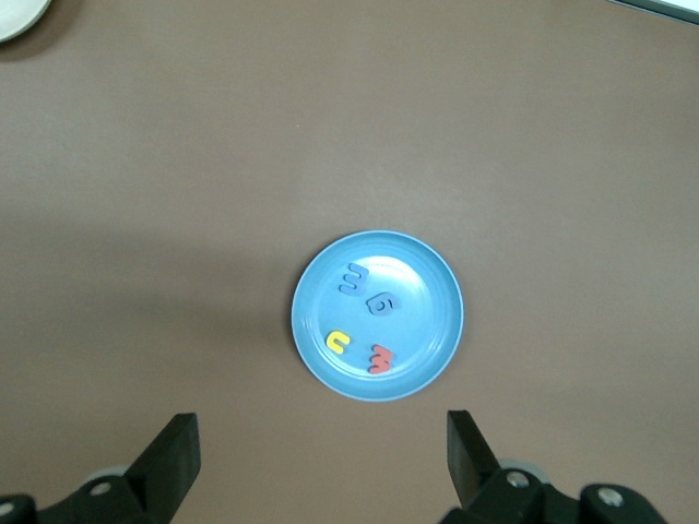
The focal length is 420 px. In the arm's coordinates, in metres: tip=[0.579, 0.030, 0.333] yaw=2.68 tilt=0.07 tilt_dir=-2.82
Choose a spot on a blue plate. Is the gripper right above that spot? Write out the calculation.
Blue plate: pixel (377, 310)
Spot straight below the gripper: (326, 296)
Offset right in the picture ~ 0.059 m
Offset up in the picture ~ -0.018 m
Picture right, in the arm's axes = (cos(yaw), sin(yaw)) = (cos(2.68), sin(2.68)) = (-0.895, 0.445)
Picture up, in the arm's axes = (-sin(yaw), cos(yaw)) = (-0.445, -0.895)
Move = offset right * picture right + offset up * picture up = 0.059 * (-0.895, 0.445) + (-0.018) * (-0.445, -0.895) = (-0.045, 0.042) m
New position = tip + move = (0.579, 0.030) + (-0.045, 0.042) = (0.534, 0.072) m
Length of the move = sqrt((-0.045)**2 + 0.042**2) = 0.062 m
Lined up (within 0.02 m)? 0.062 >= 0.02, so no
